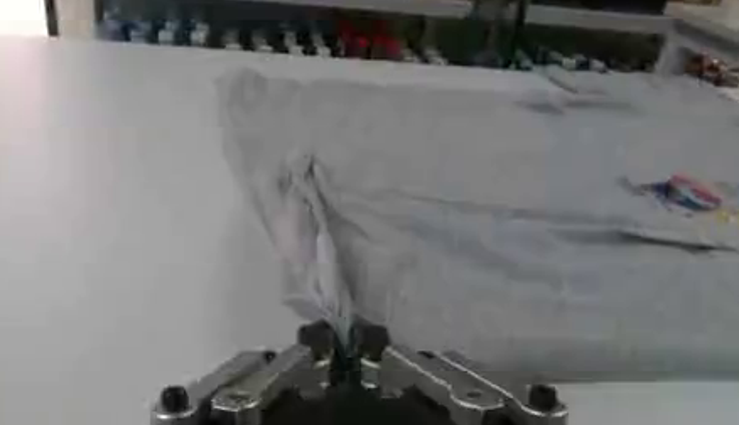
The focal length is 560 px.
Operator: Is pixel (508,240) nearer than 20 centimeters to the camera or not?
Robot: No.
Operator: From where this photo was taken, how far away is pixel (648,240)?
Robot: 33.8 centimeters or so.
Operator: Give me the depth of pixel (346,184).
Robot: Its depth is about 34.4 centimeters.
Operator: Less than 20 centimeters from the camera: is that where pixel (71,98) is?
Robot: No.
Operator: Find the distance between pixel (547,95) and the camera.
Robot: It's about 54.6 centimeters away.
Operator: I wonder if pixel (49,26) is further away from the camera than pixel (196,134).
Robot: Yes.
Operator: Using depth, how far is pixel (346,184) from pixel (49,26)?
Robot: approx 101.1 centimeters
